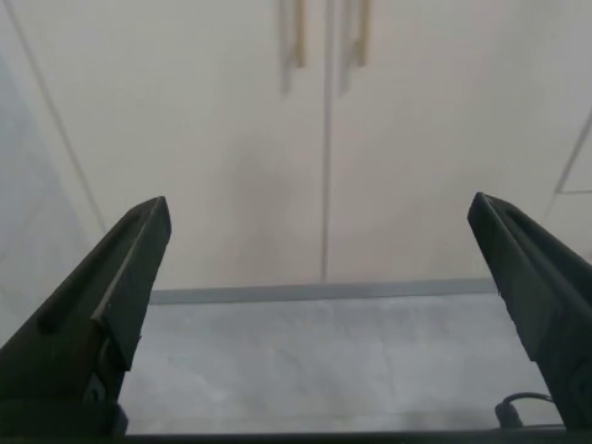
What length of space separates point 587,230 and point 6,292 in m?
1.00

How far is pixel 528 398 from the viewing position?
0.77 metres

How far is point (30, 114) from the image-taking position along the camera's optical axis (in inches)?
23.58

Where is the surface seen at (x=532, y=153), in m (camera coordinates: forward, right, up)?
(0.671, 0.393, 0.114)

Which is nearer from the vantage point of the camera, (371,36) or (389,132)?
(371,36)

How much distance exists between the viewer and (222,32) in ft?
1.77

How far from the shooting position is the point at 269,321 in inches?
35.97

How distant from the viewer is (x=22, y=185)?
592 millimetres

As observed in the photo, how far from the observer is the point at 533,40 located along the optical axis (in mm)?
561

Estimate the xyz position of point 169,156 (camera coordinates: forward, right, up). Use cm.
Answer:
(64.9, -20.5, 10.7)

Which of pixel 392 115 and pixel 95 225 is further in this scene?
pixel 95 225

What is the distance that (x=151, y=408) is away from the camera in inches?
30.15

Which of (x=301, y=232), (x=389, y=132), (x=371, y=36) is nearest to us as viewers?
(x=371, y=36)

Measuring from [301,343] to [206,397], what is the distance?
22.3 cm

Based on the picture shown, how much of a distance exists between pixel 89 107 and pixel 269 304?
1.855 ft

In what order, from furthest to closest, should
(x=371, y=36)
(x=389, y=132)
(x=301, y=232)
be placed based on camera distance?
(x=301, y=232)
(x=389, y=132)
(x=371, y=36)

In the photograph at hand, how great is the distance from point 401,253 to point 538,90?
1.183ft

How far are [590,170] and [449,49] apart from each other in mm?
356

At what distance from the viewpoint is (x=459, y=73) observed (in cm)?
58.5

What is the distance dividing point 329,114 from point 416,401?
0.56 meters

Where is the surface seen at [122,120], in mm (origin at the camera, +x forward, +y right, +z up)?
(608, -264, 155)

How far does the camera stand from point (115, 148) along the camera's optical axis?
63.6cm

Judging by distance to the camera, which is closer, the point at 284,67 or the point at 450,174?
the point at 284,67
